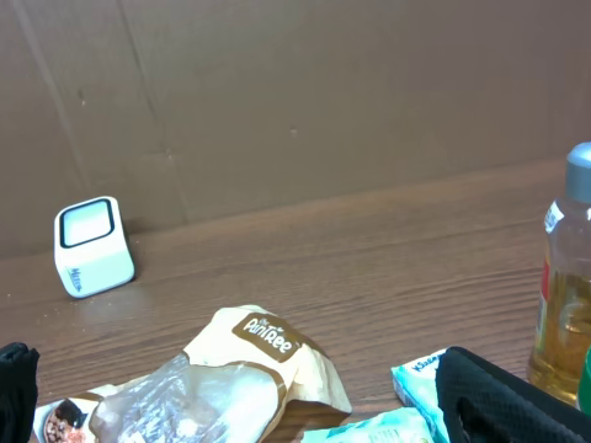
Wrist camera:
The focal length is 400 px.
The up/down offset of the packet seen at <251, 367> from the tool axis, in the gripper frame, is 0.15 m down.
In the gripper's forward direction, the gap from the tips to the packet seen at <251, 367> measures 0.16 m.
